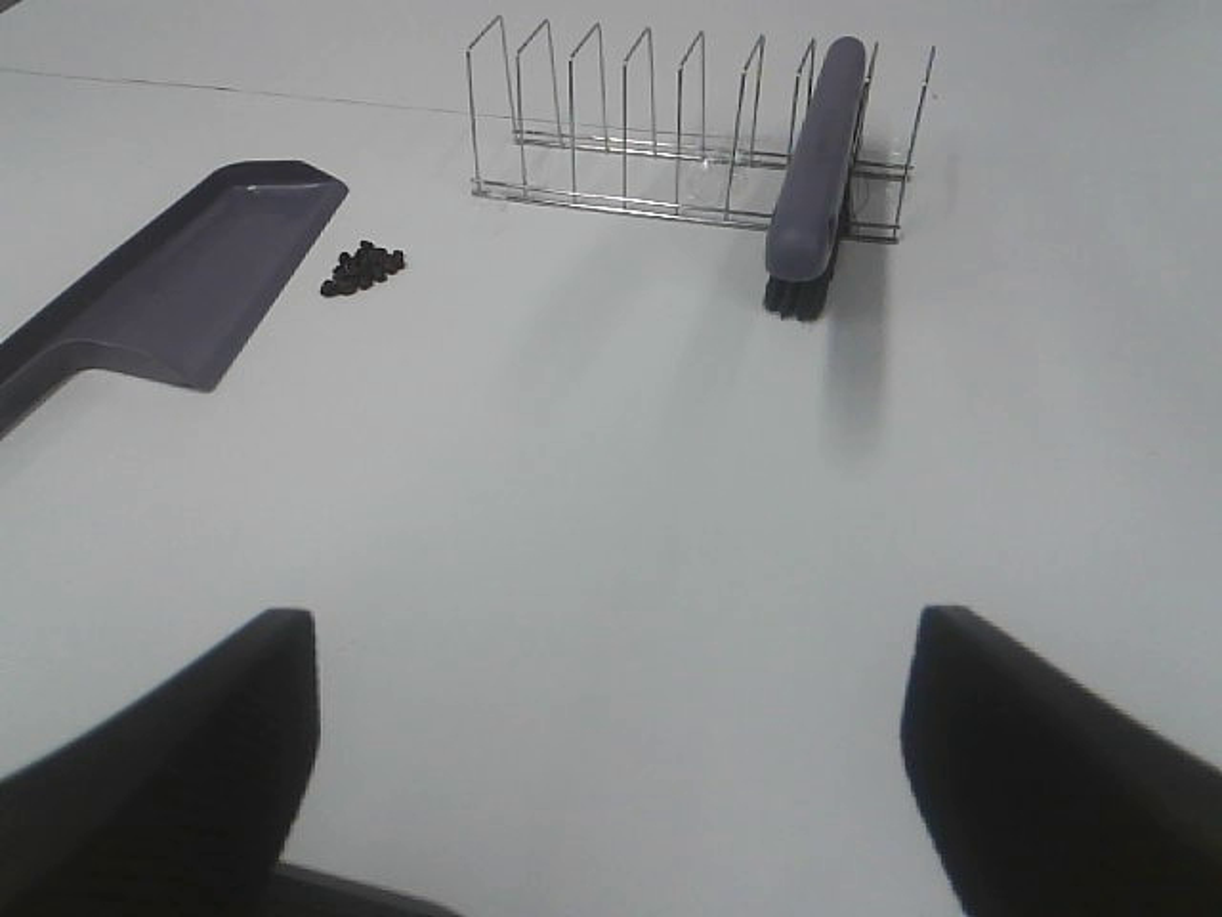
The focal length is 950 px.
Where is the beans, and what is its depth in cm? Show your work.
Location: (365, 268)
Endpoints: (321, 284), (398, 250)
Size in pixels = √((398 − 321)² + (284 − 250)²) = 84 px
Actual size ≈ 5.5 cm
Distance from the camera = focal length × actual size ÷ size in pixels = 950 × 5.5 ÷ 84 = 62.2 cm
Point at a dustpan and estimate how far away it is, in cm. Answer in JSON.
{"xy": [182, 287], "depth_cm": 60.2}
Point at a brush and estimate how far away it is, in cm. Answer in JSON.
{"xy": [812, 161], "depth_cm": 48.2}
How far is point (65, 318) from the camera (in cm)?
57.4
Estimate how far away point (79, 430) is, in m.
0.52
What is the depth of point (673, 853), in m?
0.35
